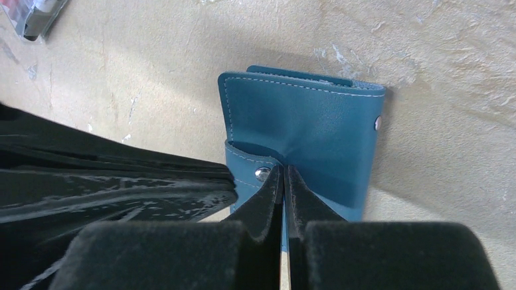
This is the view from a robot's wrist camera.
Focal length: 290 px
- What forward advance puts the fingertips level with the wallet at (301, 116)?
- 0.013 m
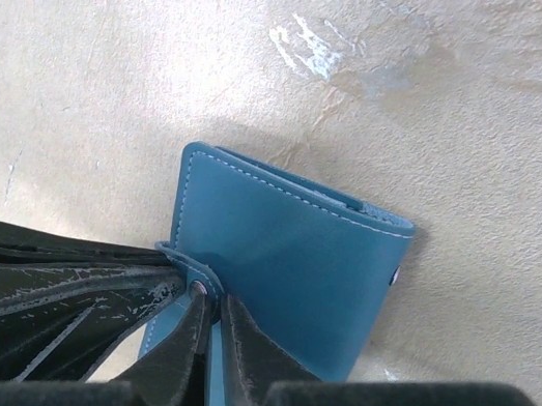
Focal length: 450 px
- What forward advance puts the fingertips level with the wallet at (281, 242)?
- 0.010 m
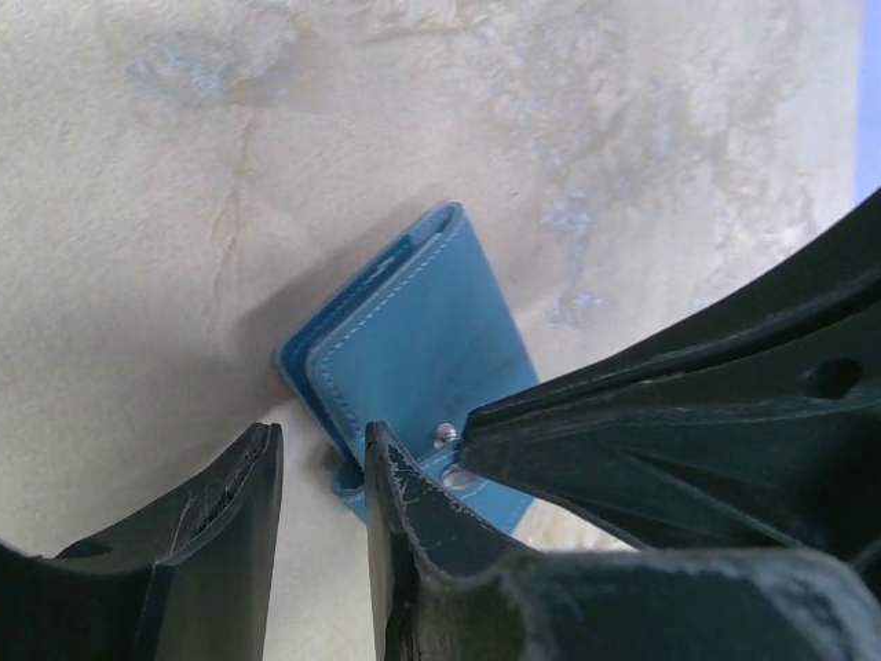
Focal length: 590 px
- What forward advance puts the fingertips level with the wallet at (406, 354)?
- 0.028 m
